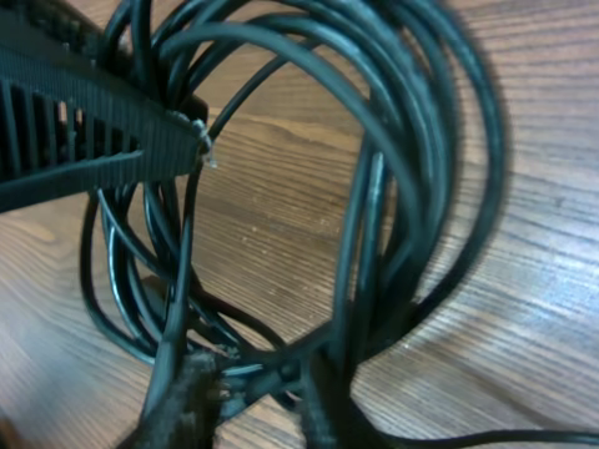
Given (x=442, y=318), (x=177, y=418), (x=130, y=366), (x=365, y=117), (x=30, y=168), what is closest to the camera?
(x=177, y=418)

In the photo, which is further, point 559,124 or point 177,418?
point 559,124

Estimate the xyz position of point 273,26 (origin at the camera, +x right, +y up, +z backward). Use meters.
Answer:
(-0.006, 0.046, -0.093)

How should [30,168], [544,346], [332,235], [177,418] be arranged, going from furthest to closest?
[332,235] → [544,346] → [30,168] → [177,418]

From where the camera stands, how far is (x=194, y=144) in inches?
4.35

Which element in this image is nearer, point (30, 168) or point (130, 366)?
point (30, 168)

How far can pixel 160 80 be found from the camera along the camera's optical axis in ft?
0.35

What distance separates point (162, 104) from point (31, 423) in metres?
0.40

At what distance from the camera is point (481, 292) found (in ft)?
0.71

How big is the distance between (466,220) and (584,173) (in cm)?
5.7

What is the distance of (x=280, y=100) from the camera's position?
1.013 feet

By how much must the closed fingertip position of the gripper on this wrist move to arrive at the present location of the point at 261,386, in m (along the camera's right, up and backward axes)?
(-0.003, -0.011, -0.018)

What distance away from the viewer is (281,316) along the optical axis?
26.5 centimetres

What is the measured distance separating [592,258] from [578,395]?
0.203ft

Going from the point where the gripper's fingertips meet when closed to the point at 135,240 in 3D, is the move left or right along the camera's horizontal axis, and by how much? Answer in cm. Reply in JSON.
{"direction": "left", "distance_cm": 4.6}

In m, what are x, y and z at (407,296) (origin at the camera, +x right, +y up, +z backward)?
(0.025, -0.017, -0.097)

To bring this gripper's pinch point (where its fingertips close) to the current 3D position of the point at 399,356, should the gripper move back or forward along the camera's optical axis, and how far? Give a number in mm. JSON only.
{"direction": "forward", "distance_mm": 132}

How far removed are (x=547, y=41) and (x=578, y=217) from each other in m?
0.10

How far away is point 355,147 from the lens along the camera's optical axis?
10.58 inches

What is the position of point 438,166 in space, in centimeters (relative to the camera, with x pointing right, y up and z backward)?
(2.7, 1.1, -8.2)

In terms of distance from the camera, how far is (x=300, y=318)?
0.26m

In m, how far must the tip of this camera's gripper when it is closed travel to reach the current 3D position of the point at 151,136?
0.07

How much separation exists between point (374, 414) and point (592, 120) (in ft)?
0.61

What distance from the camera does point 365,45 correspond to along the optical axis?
8.5 cm

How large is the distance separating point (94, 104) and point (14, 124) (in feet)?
0.07

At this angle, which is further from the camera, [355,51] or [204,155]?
[204,155]

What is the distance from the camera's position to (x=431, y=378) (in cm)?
21.7
